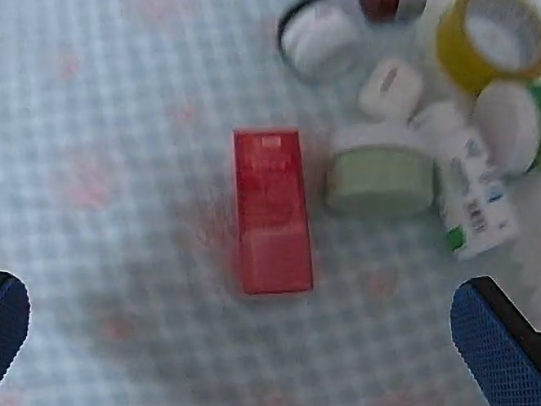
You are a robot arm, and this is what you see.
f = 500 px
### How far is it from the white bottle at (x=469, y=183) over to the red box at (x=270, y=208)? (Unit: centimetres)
13 centimetres.

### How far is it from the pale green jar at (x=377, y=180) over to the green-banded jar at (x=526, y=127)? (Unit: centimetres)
12 centimetres.

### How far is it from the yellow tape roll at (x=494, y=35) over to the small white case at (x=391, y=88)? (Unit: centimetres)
13 centimetres.

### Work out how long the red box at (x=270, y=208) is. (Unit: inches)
4 inches.

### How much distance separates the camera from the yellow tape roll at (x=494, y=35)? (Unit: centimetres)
39 centimetres.

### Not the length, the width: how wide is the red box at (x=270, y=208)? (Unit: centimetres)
4 centimetres.

